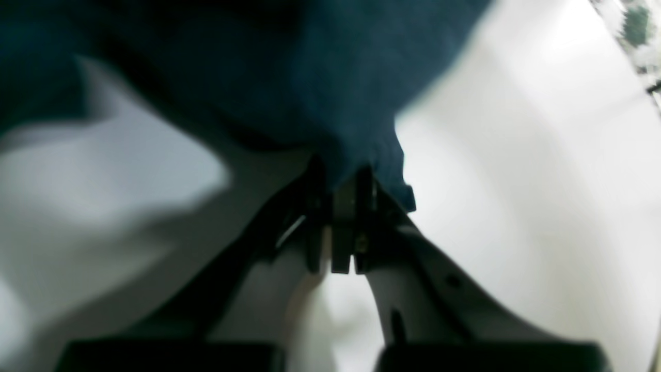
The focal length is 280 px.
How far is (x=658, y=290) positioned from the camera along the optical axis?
0.221 metres
